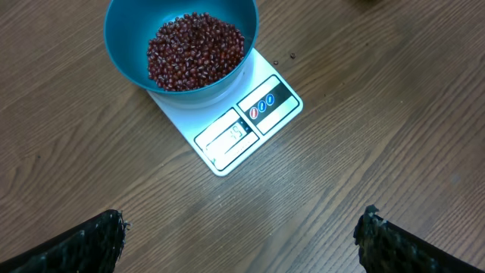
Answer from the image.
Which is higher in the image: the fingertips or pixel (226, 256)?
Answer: the fingertips
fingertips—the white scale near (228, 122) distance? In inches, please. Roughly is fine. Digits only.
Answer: 9
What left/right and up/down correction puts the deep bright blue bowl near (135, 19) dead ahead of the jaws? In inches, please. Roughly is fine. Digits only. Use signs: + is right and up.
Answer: [-5, 3]
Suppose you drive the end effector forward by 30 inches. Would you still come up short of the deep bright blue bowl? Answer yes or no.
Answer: no
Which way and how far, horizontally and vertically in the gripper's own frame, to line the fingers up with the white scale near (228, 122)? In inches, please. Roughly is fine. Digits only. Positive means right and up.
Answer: [-1, -2]
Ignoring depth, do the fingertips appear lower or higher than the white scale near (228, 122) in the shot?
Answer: lower
